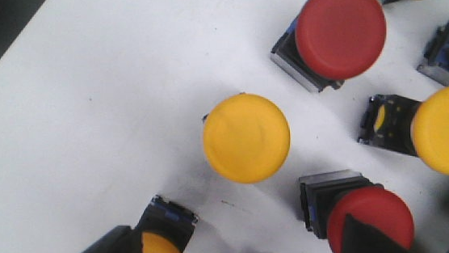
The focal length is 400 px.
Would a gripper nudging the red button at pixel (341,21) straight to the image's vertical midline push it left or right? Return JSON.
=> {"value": "left"}
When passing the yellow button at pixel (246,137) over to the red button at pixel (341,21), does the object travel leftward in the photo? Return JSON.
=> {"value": "no"}
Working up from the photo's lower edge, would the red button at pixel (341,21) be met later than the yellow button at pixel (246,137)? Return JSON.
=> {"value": "yes"}
